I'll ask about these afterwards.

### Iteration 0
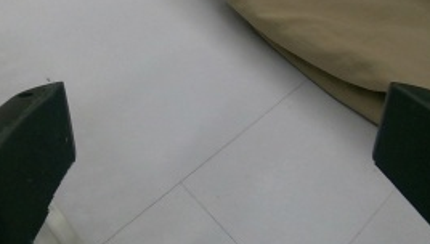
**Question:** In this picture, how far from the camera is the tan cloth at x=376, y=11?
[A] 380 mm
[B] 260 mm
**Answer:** [B] 260 mm

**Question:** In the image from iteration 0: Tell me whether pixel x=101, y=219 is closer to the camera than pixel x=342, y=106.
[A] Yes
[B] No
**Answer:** [A] Yes

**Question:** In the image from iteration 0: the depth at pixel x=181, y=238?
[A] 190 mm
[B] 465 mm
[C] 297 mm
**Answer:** [A] 190 mm


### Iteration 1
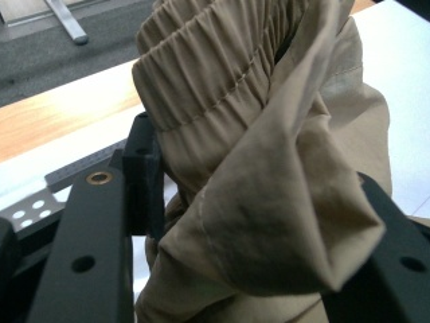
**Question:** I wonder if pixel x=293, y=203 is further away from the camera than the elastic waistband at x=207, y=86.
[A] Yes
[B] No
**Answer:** [B] No

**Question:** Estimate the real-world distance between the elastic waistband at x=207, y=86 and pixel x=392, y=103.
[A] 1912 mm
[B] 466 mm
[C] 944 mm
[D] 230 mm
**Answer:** [B] 466 mm


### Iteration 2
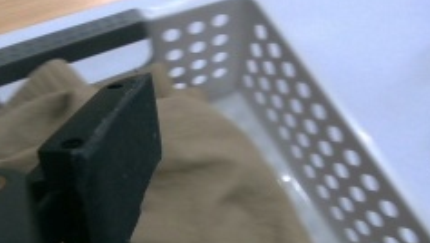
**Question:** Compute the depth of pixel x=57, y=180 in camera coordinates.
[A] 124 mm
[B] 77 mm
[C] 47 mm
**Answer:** [B] 77 mm

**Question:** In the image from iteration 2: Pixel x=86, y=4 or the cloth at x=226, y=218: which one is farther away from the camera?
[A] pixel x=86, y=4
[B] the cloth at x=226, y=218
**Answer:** [A] pixel x=86, y=4

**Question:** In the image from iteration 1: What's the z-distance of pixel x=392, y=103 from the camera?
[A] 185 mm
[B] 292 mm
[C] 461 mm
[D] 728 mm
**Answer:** [C] 461 mm

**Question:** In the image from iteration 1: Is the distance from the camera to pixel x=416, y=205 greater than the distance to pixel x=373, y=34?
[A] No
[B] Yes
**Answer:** [A] No

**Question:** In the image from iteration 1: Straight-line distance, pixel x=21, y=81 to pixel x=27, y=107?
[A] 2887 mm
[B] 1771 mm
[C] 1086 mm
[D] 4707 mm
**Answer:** [C] 1086 mm

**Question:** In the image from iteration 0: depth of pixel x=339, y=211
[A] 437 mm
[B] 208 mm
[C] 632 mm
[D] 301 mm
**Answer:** [B] 208 mm

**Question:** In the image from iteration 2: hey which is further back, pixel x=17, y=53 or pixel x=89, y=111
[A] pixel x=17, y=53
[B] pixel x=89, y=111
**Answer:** [A] pixel x=17, y=53

